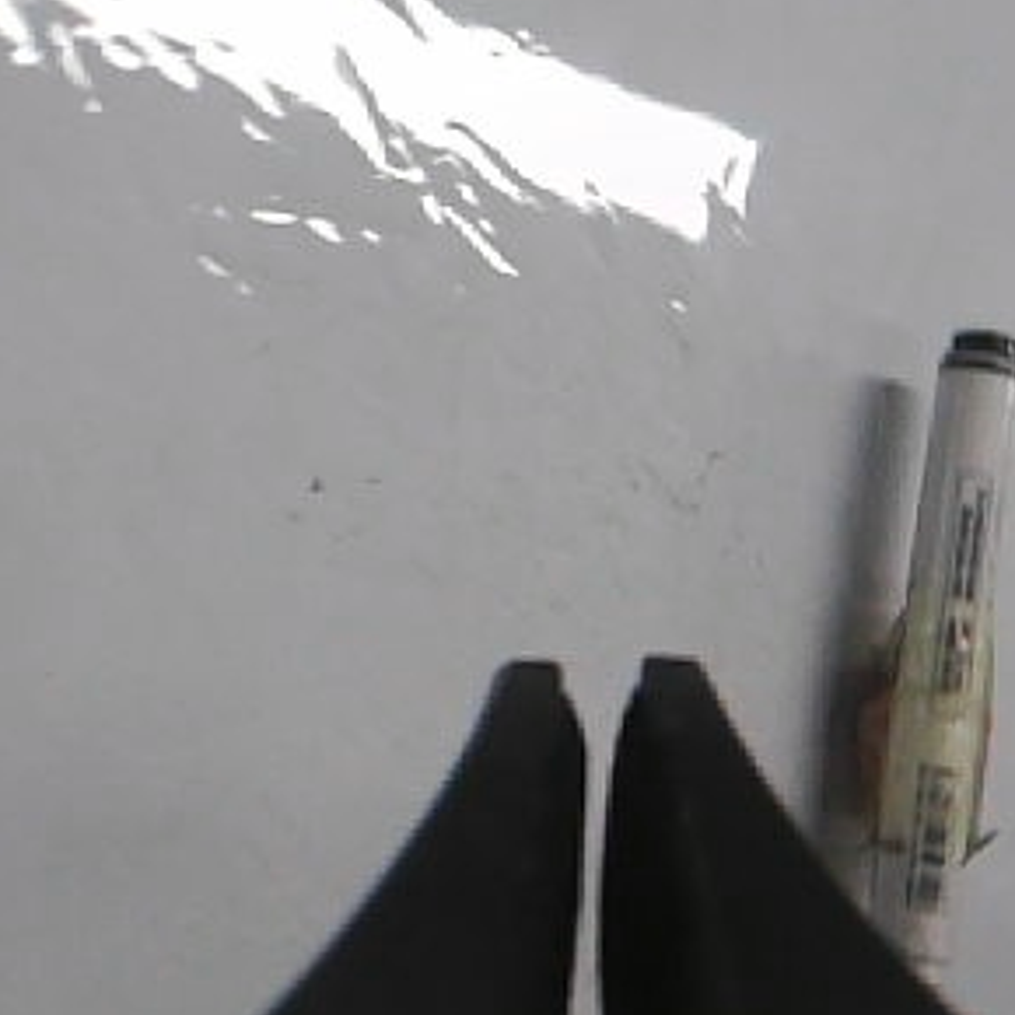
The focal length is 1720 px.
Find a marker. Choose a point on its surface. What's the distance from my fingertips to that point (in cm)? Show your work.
Where the fingertips would meet: pixel (601, 784), depth: about 11.6 cm
Marker: pixel (943, 670), depth: about 30.2 cm
Forward = object depth - fingertip depth = 30.2 - 11.6 = 18.6 cm
Right of the fingertips: about 5.9 cm
Down from the fingertips: about 3.3 cm
Distance = sqrt(forward^2 + right^2 + down^2) = sqrt(18.6^2 + 5.9^2 + 3.3^2) = 19.8 cm
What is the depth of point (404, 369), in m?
0.282
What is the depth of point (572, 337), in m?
0.299
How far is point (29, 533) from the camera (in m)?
0.247
